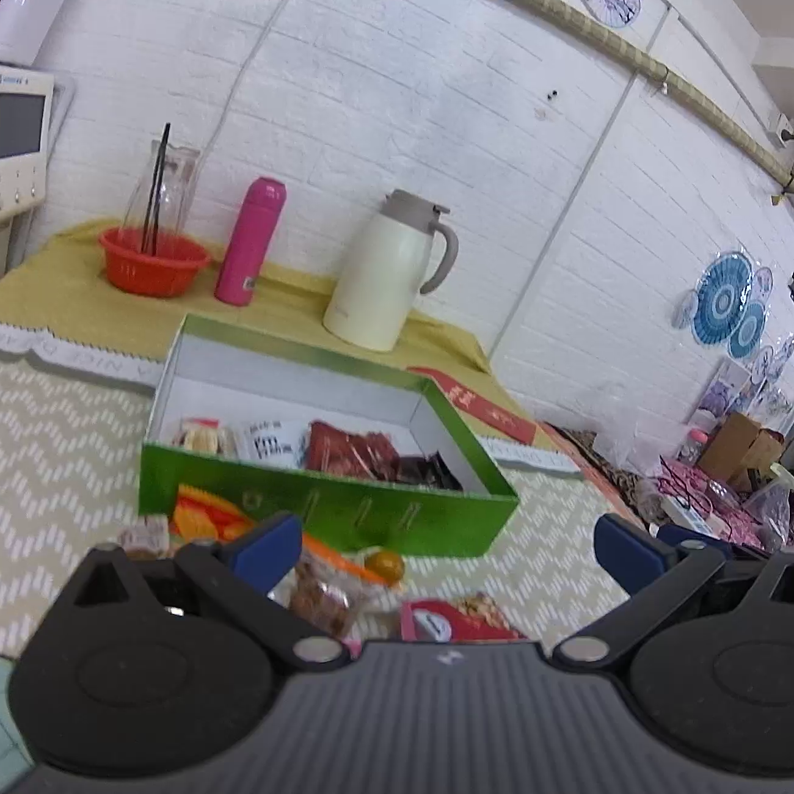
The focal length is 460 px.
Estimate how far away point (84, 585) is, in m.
0.06
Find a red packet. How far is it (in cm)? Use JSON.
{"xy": [467, 617], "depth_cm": 28.7}
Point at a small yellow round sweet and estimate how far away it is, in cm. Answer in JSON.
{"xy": [388, 563], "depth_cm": 30.6}
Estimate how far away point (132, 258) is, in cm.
45.2
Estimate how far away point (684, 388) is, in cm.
133.0
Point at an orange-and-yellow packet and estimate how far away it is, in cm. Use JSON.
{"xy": [207, 515], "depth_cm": 23.5}
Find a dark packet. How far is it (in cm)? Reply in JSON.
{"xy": [430, 472], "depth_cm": 40.2}
